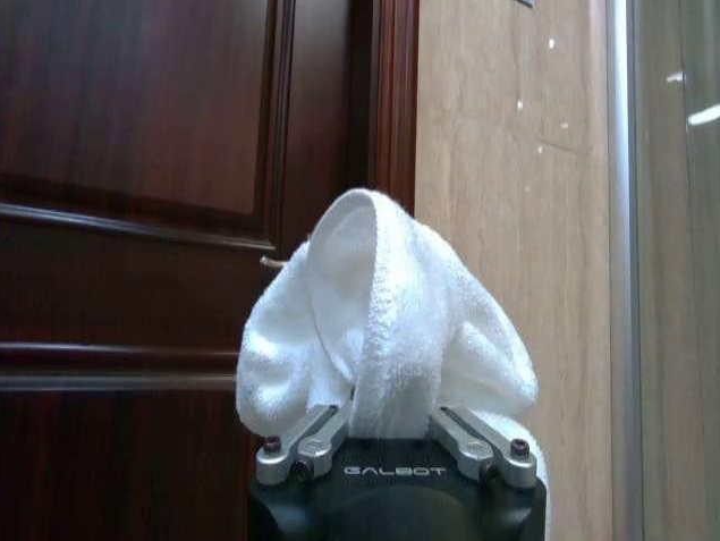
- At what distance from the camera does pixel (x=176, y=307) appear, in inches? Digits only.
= 22.6
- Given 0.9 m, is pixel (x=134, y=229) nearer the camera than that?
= yes
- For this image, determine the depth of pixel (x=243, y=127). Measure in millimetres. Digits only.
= 627
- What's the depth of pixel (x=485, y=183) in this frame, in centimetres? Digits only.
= 67.6
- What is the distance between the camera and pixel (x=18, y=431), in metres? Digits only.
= 0.504
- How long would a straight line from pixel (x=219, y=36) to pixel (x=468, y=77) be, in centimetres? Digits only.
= 43.9
